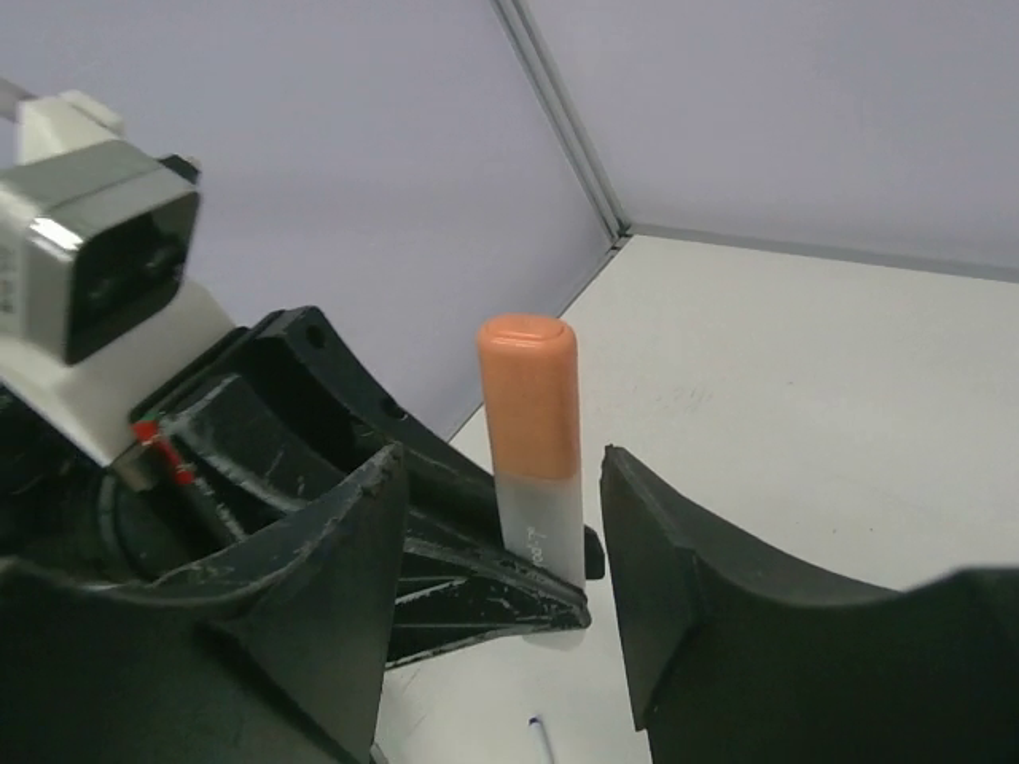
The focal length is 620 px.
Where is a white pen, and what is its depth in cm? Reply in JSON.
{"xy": [535, 728], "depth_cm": 52.3}
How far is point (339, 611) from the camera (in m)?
0.089
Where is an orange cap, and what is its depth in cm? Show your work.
Position in the image: (526, 350)
Edges: (485, 398), (577, 395)
Apparent size = sqrt((577 - 485)^2 + (398 - 395)^2) = 92 px
Actual size ≈ 2.2 cm
Distance = focal length * actual size / apparent size = 620 * 2.2 / 92 = 14.8 cm
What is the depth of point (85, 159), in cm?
13.9
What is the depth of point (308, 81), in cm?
66.9
